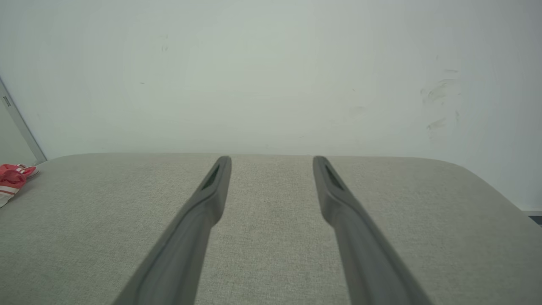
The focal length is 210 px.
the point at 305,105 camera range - 23.4 inches
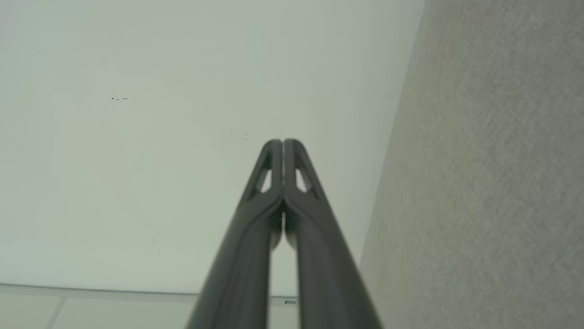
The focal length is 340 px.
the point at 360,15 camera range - 21.1 inches
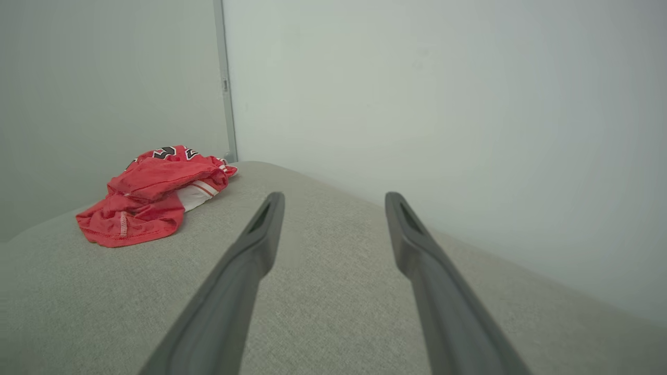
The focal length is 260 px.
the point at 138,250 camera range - 12.9 inches
